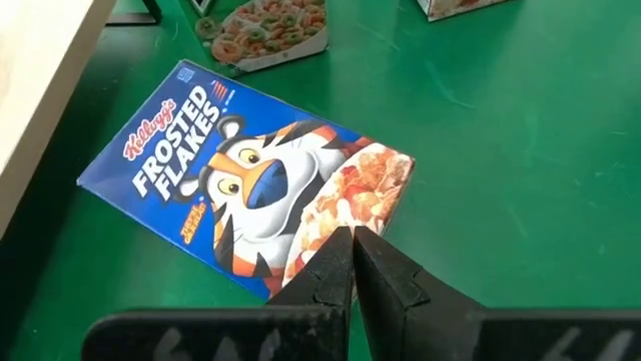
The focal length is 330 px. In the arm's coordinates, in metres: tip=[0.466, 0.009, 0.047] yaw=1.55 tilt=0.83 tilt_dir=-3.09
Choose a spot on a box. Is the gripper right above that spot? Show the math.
Box: at (236, 173)
Going straight down, the gripper lands at: (353, 268)
Error right in the image ≈ -0.044 m
Error up in the image ≈ 0.026 m
Image right, in the arm's axes = (cos(yaw), sin(yaw)) = (cos(1.55), sin(1.55)) = (0.021, 1.000)
Image up, in the arm's axes = (-sin(yaw), cos(yaw)) = (-1.000, 0.021)
Move = error right * image right + error up * image up = -0.044 * (0.021, 1.000) + 0.026 * (-1.000, 0.021) = (-0.027, -0.043) m
Target = tip + move = (0.466, 0.009) + (-0.027, -0.043) = (0.439, -0.034) m
Distance to move = sqrt((-0.027)^2 + (-0.043)^2) = 0.051 m
Lined up (within 0.02 m)? 0.051 >= 0.02, so no
